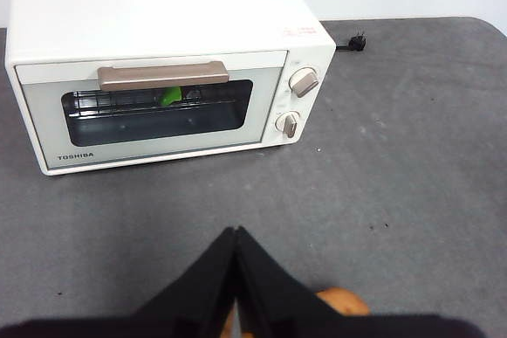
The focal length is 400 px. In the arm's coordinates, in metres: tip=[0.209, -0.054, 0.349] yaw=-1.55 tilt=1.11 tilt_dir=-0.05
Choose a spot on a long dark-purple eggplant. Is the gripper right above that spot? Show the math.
Long dark-purple eggplant: at (172, 94)
Going straight down, the gripper lands: below the image
Error right in the image ≈ -0.048 m
Error up in the image ≈ 0.330 m
Image right, in the arm's axes = (cos(yaw), sin(yaw)) = (cos(-1.55), sin(-1.55)) = (0.021, -1.000)
Image up, in the arm's axes = (-sin(yaw), cos(yaw)) = (1.000, 0.021)
Move = error right * image right + error up * image up = -0.048 * (0.021, -1.000) + 0.330 * (1.000, 0.021) = (0.329, 0.055) m
Goal = tip + move = (0.209, -0.054) + (0.329, 0.055) = (0.538, 0.001) m
Distance to move = sqrt(0.329^2 + 0.055^2) = 0.334 m
Lined up (within 0.02 m)? 0.334 >= 0.02, so no
